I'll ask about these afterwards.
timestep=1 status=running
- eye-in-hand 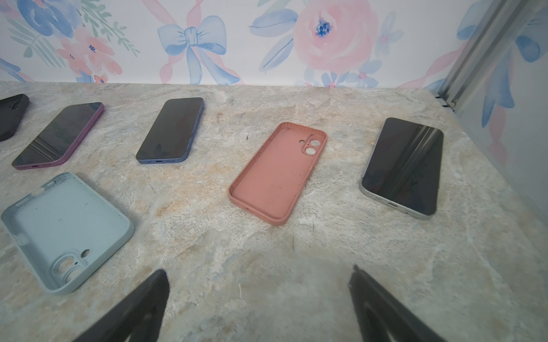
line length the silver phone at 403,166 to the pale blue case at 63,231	0.386m
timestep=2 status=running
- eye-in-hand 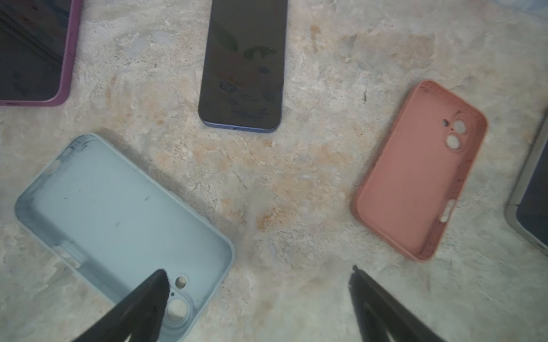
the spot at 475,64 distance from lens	0.205m
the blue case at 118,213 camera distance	0.148m
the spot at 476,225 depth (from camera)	0.173m
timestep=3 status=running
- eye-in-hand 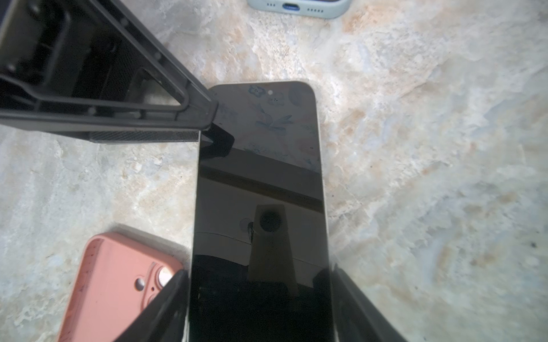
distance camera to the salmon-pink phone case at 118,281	0.133m
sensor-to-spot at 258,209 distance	0.105m
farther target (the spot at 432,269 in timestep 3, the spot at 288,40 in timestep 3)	The spot at 288,40 in timestep 3
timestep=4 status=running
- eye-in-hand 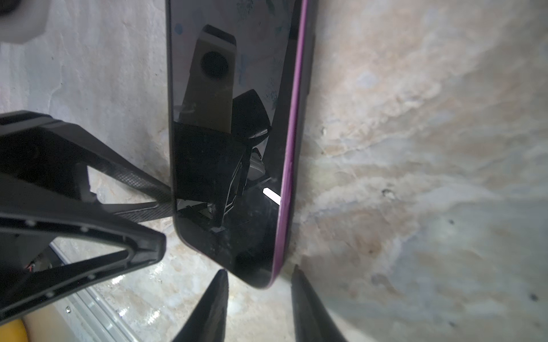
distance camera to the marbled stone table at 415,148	0.067m
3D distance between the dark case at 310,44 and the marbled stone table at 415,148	0.052m
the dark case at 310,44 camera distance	0.073m
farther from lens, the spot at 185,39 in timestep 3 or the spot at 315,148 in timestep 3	The spot at 185,39 in timestep 3
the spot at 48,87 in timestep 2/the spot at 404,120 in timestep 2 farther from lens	The spot at 404,120 in timestep 2
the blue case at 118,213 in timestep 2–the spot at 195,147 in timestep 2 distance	0.074m
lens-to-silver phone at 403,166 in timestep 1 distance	0.226m
